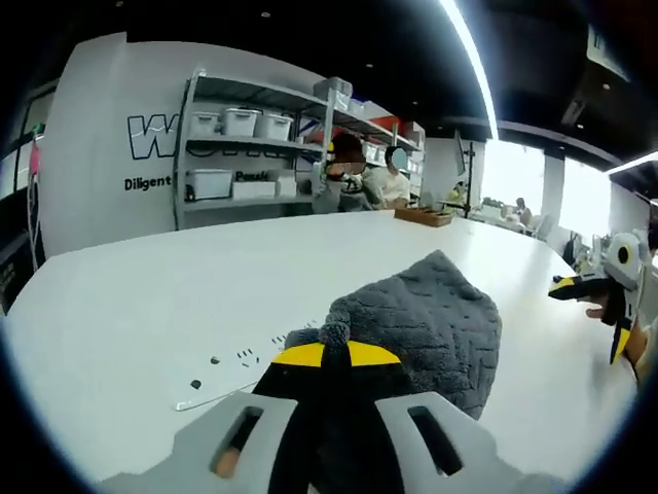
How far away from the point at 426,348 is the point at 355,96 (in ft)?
13.87

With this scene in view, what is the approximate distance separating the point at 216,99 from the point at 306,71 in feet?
4.75

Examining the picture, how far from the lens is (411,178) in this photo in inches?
169.59

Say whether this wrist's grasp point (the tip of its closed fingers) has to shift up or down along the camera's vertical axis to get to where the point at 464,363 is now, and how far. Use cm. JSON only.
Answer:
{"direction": "down", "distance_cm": 2.3}

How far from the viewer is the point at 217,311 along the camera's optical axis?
24.3cm

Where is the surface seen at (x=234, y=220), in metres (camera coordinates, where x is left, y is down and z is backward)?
(1.114, -0.291, -2.285)

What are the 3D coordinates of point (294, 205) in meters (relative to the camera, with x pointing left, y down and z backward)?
(0.501, -0.533, -2.764)

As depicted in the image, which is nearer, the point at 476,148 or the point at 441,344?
the point at 441,344

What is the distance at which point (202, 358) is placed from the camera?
6.44 inches

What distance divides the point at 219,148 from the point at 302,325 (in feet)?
7.83

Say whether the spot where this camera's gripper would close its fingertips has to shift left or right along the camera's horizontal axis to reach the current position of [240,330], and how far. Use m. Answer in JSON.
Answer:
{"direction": "left", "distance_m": 0.102}

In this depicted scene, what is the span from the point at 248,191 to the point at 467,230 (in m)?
1.88

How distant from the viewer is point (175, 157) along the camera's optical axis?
63.62 inches

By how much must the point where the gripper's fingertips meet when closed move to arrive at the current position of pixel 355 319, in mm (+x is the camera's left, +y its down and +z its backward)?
(-16, -4, -8)

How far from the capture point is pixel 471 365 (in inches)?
4.06

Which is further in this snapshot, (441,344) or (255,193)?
(255,193)

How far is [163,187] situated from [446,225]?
2413mm

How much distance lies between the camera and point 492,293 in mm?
338

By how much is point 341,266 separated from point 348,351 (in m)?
0.33

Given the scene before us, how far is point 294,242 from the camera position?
21.97 inches

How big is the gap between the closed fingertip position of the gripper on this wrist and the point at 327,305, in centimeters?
17.0

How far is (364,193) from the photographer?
148.9cm

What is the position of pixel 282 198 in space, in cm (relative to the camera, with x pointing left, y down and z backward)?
(51.9, -49.1, -214.2)

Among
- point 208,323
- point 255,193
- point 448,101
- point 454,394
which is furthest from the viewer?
point 448,101

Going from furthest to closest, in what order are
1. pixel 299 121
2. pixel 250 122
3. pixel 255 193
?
1. pixel 299 121
2. pixel 255 193
3. pixel 250 122

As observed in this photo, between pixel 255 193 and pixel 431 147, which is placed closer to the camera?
pixel 255 193

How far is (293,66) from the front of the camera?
2194mm
